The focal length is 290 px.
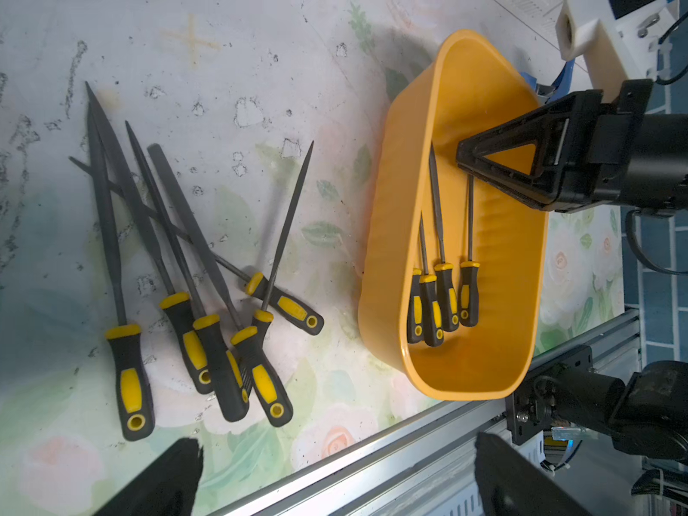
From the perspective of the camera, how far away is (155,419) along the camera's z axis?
0.170m

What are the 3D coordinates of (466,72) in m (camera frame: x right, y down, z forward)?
(0.097, -0.137, 0.236)

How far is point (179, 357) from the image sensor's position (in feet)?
0.581

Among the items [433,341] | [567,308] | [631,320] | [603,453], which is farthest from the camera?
[631,320]

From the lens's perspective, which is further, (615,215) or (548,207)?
(615,215)

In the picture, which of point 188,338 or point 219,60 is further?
point 219,60

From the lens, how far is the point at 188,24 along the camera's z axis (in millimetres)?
185

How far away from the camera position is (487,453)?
8.2 centimetres

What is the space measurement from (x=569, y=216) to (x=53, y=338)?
1.819 ft

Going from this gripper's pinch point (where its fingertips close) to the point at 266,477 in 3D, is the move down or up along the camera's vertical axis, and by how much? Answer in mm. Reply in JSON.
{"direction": "down", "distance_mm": 94}

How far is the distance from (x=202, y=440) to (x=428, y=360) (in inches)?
7.26

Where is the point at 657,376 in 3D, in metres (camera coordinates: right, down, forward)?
(0.323, 0.114, 0.299)

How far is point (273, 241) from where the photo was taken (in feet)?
0.681

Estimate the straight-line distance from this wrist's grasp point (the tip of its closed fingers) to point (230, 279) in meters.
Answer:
0.132

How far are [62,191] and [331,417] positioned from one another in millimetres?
221

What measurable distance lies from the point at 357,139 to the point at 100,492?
10.89 inches

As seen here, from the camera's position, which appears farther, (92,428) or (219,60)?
(219,60)

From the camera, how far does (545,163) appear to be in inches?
7.90

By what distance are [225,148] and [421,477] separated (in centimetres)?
31.5

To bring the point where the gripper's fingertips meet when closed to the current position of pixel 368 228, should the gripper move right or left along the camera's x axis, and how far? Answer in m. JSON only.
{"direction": "right", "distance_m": 0.022}

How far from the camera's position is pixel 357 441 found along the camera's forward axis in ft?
0.782

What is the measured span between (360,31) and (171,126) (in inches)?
6.72

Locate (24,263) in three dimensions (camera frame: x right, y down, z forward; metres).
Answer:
(-0.164, 0.002, 0.145)

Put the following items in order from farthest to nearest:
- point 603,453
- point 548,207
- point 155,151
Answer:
1. point 603,453
2. point 548,207
3. point 155,151

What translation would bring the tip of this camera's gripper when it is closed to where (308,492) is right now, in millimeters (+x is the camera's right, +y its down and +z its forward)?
(-26, 116, 124)

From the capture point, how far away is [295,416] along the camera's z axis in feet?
0.695

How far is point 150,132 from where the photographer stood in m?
0.173
